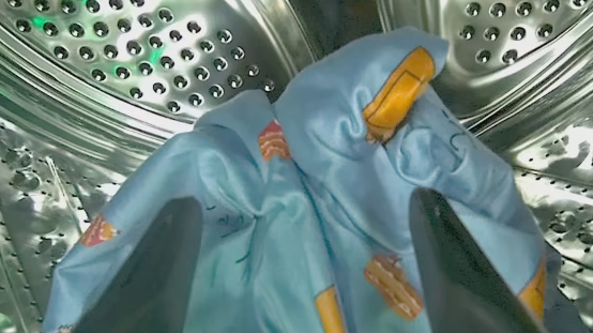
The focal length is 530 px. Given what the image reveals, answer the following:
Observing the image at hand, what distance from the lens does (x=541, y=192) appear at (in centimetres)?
32.4

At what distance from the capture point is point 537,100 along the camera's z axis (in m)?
0.359

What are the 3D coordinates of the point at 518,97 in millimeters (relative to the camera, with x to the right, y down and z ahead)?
(158, -48, 364)

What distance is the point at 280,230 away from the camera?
12.9 centimetres

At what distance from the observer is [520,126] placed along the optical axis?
0.366m

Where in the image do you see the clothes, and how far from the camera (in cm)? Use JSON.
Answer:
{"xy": [278, 298], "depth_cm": 12.8}

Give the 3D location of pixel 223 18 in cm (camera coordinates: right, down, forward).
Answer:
(-4.8, -9.5, 33.4)

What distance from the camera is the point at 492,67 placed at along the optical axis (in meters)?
0.354

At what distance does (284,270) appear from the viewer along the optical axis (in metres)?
0.128

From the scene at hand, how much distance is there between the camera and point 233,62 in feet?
1.143

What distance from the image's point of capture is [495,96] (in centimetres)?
36.6

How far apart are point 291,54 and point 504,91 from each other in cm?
15.4
